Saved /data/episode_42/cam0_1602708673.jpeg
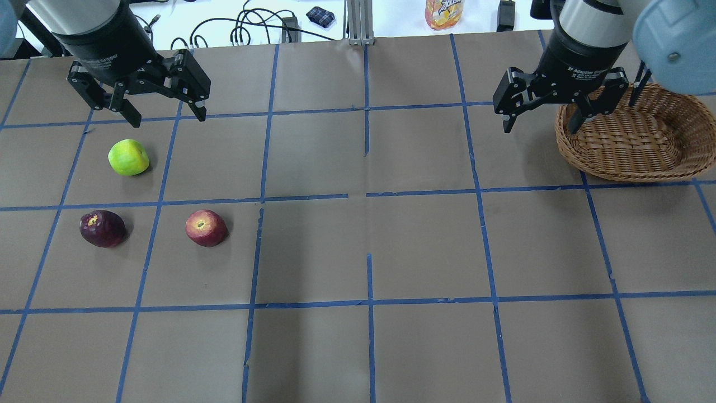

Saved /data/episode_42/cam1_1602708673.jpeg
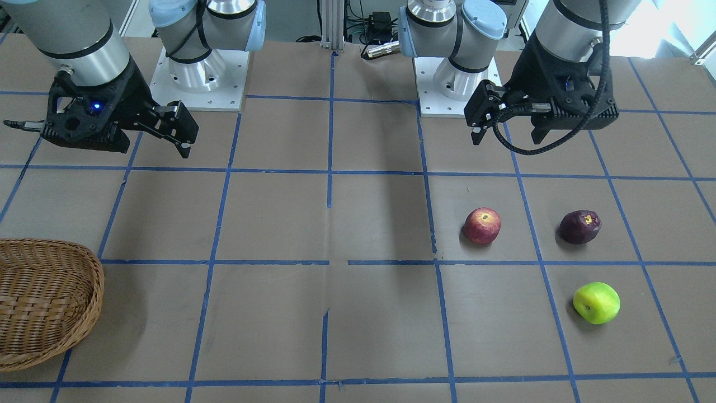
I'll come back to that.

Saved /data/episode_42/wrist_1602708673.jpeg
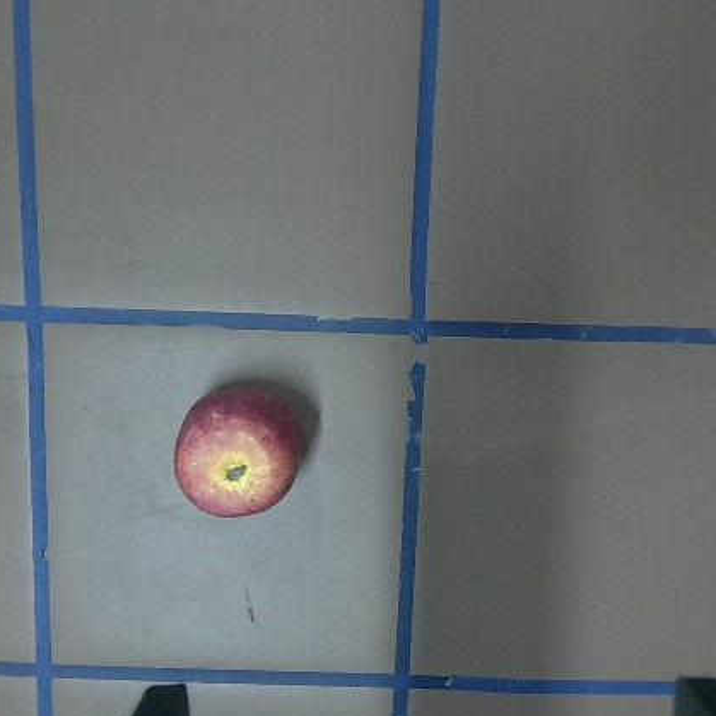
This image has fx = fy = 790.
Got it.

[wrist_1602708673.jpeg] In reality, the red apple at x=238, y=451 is 70 mm wide.
